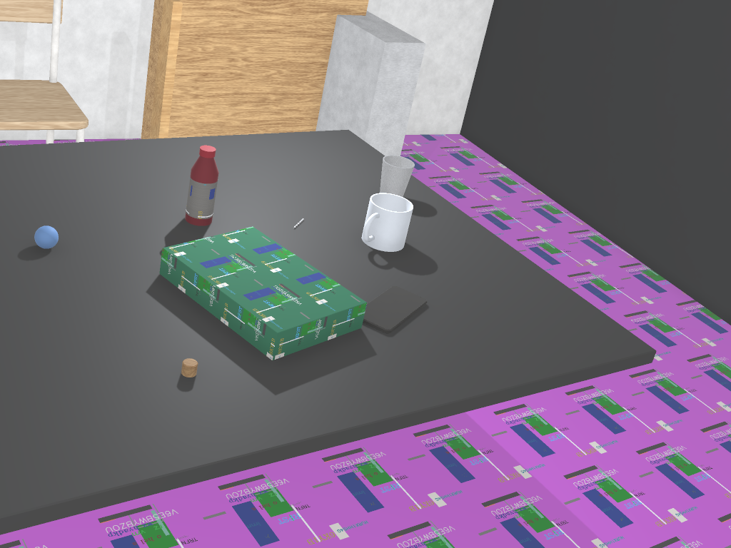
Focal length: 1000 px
Query: Estimate the camera's range to the ball @ column 46, row 237. (Unit: centimetres) Say it as you would aloud.
Result: One hundred seventy-one centimetres.
Query: Give me the difference in range between the mug @ column 387, row 222 and the box @ column 263, row 291, the first being farther. (Unit: centimetres) Say it as you would aloud.
Result: Thirty-one centimetres.
Query: Figure out the depth difference between the spot at pixel column 104, row 533 and the closer spot at pixel column 333, row 292
(Unit: centimetres) Say it as you would aloud.
Result: Seventy-four centimetres.
Query: What's the distance to the cylinder @ column 189, row 367 from the camera position in centimetres? Say it as you would aloud.
Result: One hundred forty-eight centimetres.
